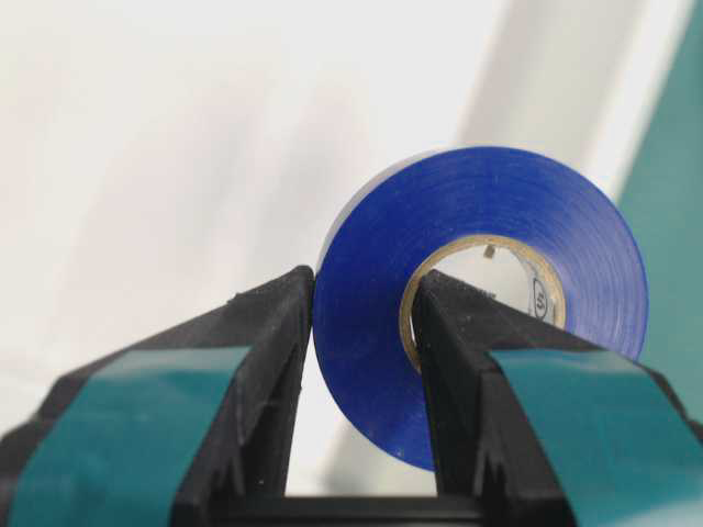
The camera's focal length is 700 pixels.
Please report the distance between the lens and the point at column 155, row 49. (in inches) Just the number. 8.8
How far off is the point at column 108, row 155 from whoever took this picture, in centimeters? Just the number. 22.8
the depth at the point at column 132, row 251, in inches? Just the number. 9.2
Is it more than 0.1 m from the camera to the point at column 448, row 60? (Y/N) Y.
